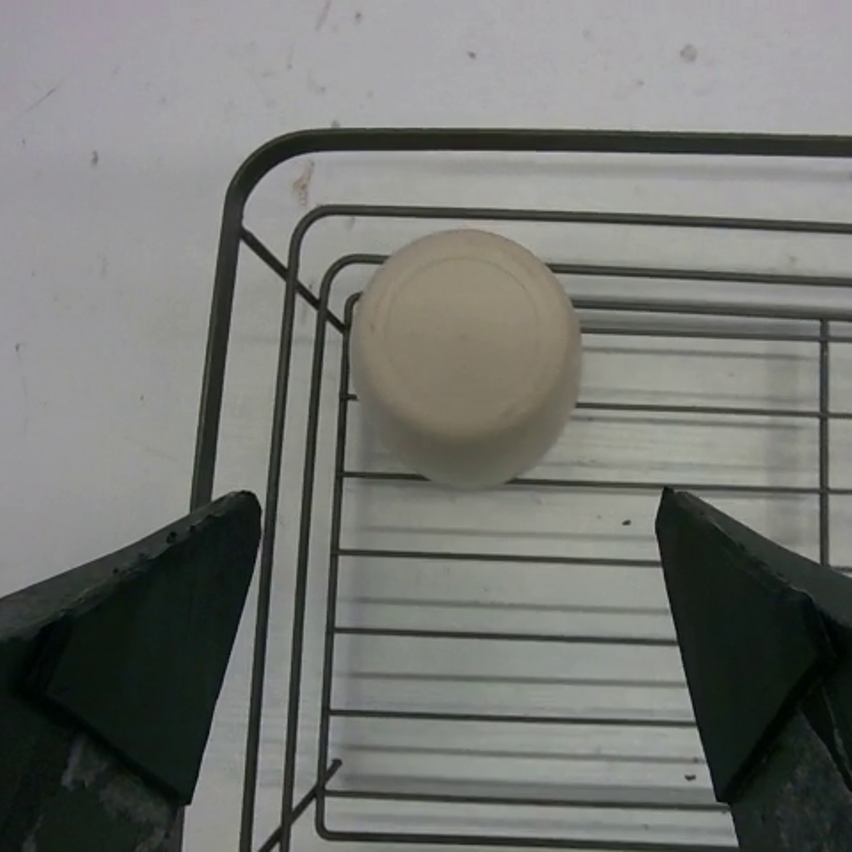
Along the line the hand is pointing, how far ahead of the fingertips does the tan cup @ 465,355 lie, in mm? Approximately 43 mm
